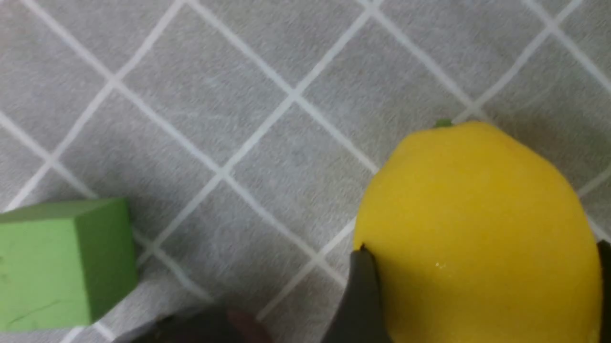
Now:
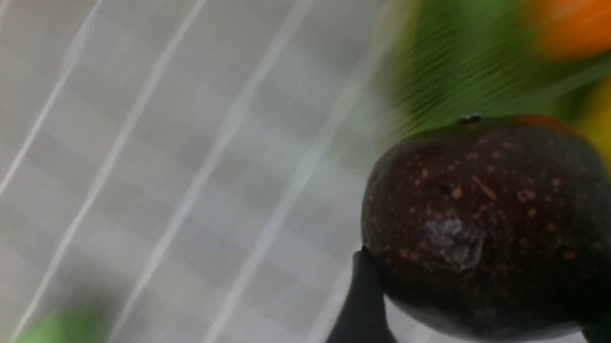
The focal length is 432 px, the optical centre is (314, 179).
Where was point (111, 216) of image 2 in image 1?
[160, 97]
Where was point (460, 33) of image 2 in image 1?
out of view
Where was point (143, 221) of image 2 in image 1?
[208, 118]
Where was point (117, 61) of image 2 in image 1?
out of view
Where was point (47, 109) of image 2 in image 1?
out of view
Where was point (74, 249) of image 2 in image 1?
[94, 130]
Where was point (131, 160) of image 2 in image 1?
[209, 17]
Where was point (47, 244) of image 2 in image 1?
[54, 111]
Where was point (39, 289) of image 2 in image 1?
[32, 174]
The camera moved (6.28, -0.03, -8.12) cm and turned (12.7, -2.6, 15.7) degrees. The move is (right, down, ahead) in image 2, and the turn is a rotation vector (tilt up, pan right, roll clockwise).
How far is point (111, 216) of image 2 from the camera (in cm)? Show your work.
In image 1: (160, 97)
Lens distortion: small
Without the rotation = (160, 97) rotated by (-12.7, 2.6, -15.7) degrees = (179, 234)
Parallax in x = 179 - 111 = 68 px
Pixels from centre = 179 - 314 = -135 px
Depth = (focal length * move right - pixels from centre * move ahead) / parallax = (432 * 6.28 - (-135) * (-8.12)) / 68 = (2712.96 - 1096.2) / 68 = 1616.76 / 68 = 23.8 cm
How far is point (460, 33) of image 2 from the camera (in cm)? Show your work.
In image 1: out of view, so can't triangulate
Depth by eye ≈ 22.8 cm
